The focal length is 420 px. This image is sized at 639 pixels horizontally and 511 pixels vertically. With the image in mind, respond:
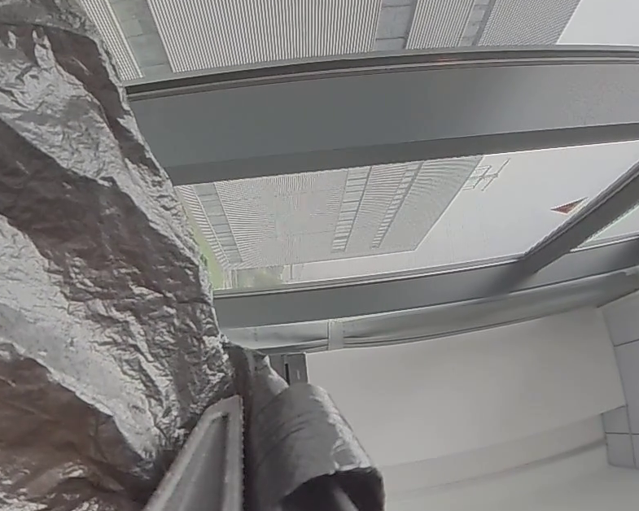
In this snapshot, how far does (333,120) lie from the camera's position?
62.0 cm

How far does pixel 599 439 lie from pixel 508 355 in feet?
4.07

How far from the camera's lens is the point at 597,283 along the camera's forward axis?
2453 millimetres

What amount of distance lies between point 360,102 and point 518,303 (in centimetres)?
207.1

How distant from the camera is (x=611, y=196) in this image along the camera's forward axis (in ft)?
4.32

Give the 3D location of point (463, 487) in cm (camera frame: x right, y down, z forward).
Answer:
(95.4, 149.9, 259.1)

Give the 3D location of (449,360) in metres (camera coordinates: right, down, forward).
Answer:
(0.769, 0.620, 2.495)

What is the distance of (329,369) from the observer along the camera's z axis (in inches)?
92.47

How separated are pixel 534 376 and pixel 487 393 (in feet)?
1.18

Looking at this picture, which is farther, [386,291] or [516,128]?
[386,291]

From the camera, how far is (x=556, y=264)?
85.81 inches

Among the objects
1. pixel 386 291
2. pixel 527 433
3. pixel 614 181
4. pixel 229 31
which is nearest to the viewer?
pixel 229 31

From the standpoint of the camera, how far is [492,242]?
164.6 centimetres

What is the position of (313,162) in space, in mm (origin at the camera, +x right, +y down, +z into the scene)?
(-7, -139, 630)

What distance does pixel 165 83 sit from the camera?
0.62 meters

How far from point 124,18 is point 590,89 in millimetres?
802

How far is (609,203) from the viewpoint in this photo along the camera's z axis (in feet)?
4.43

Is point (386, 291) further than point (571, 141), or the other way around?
point (386, 291)

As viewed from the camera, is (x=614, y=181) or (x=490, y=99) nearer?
(x=490, y=99)

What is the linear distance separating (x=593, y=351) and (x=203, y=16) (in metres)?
3.17

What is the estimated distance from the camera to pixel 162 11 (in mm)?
501

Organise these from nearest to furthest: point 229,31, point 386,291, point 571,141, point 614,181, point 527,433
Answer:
1. point 229,31
2. point 571,141
3. point 614,181
4. point 386,291
5. point 527,433

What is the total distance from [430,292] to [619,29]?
1.48 m
